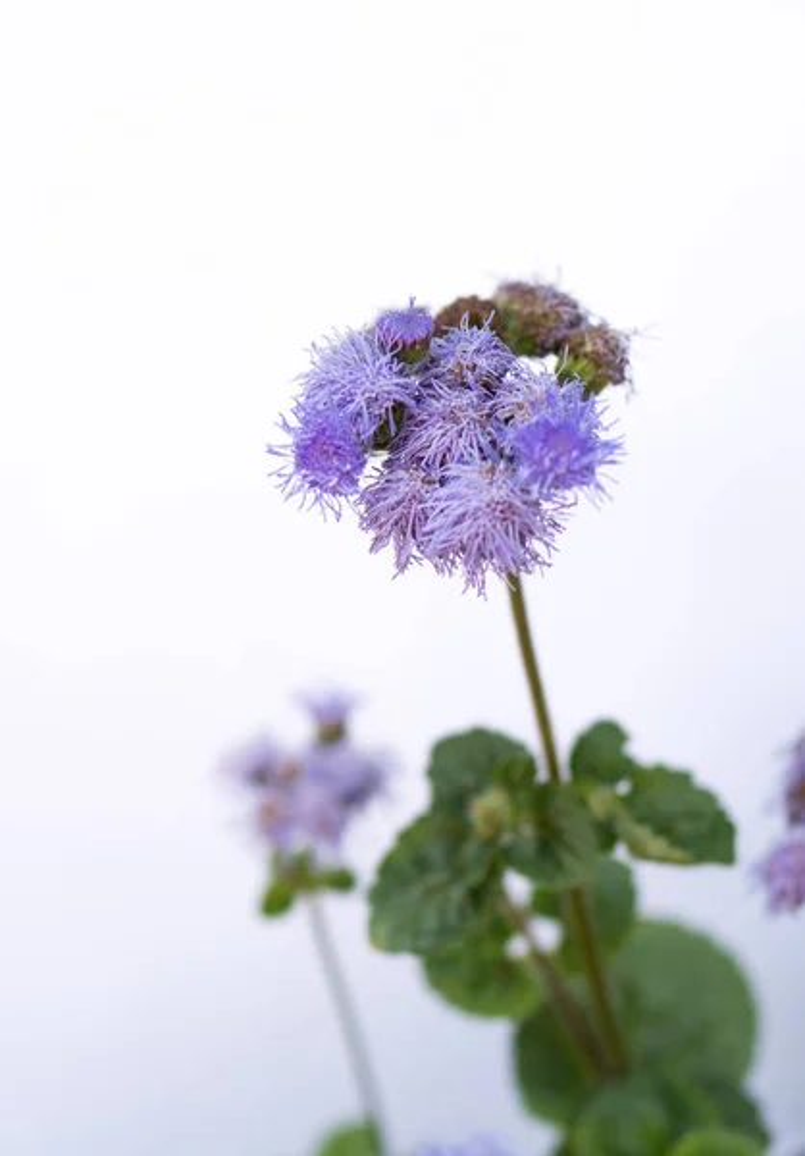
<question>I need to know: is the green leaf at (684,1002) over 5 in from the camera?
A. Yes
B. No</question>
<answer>A</answer>
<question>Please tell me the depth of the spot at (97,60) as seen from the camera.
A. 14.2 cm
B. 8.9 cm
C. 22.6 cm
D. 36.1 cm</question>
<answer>C</answer>
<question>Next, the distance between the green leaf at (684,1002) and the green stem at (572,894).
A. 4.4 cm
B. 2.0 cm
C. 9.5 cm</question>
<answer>A</answer>
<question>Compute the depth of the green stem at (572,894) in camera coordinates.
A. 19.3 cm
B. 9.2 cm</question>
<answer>A</answer>
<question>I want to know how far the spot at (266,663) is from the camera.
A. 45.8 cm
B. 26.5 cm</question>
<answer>B</answer>
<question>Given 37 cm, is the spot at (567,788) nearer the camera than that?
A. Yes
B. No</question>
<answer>A</answer>
